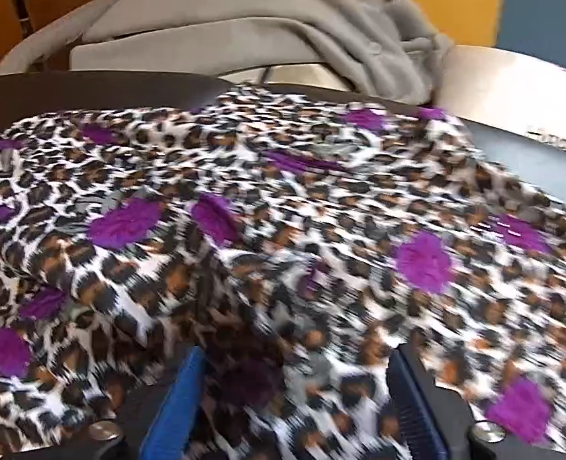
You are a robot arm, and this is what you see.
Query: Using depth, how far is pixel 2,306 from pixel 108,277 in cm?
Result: 8
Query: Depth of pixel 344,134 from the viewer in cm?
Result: 24
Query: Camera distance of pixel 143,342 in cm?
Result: 15
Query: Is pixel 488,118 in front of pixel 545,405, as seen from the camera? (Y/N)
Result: N
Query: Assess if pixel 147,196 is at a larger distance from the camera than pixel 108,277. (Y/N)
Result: Y
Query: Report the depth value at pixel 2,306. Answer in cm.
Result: 17
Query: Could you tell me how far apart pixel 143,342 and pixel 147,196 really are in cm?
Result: 8
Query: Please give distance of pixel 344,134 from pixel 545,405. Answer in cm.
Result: 18
